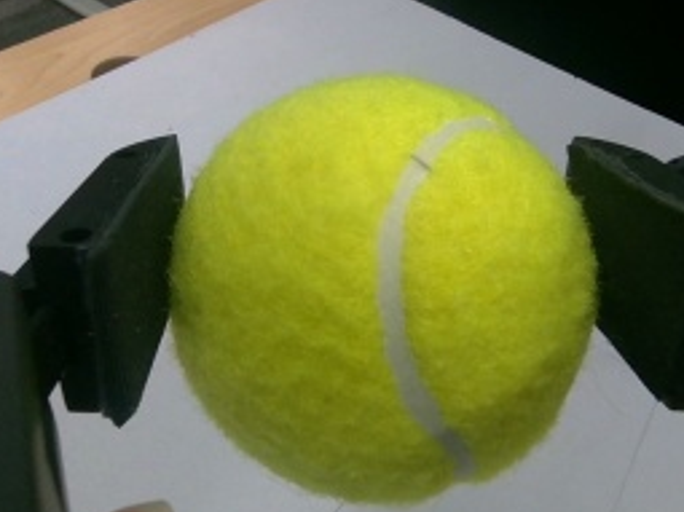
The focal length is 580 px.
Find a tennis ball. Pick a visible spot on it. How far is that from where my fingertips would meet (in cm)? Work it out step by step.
Where the fingertips would meet: at (360, 202), depth ≈ 10.8 cm
Tennis ball: at (384, 269), depth ≈ 6.0 cm
Ahead = object depth − fingertip depth = 6.0 − 10.8 = -4.8 cm
Right of the fingertips ≈ 0.0 cm
Down from the fingertips ≈ 0.9 cm
Straight-line distance = √(ahead² + right² + down²) = √((-4.8)² + 0.0² + 0.9²) = 4.9 cm
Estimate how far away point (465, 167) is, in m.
0.064
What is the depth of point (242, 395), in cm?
6.9
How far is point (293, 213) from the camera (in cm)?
6.2
